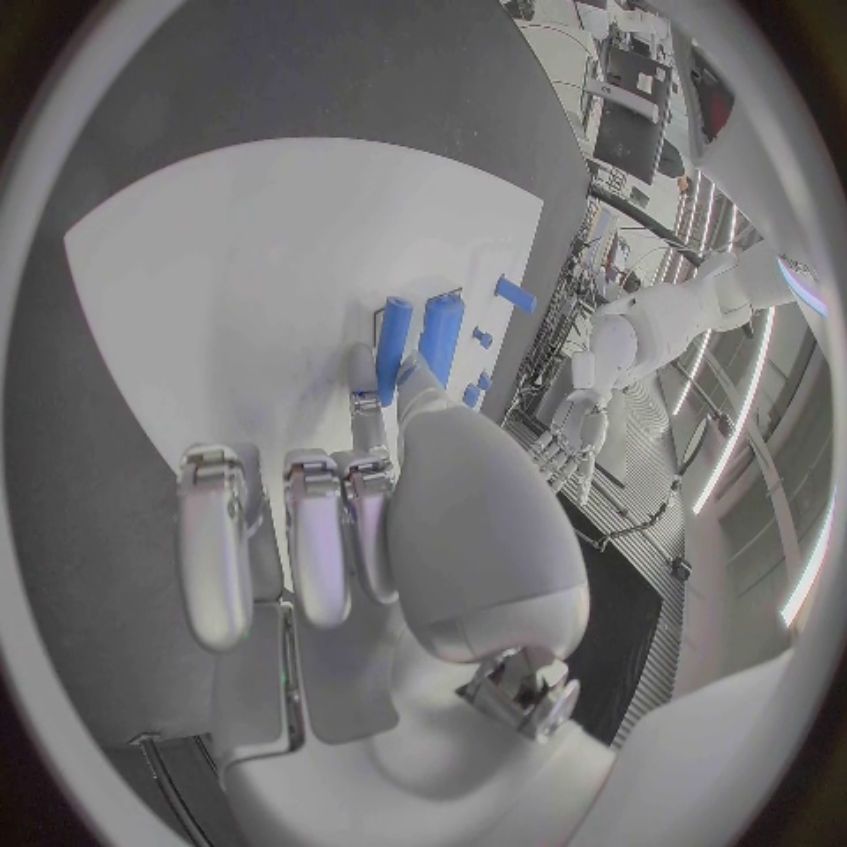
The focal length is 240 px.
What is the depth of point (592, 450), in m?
0.310
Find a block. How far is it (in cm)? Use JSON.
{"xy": [443, 334], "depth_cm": 14.7}
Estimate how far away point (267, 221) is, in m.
0.067
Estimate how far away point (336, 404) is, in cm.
14.4
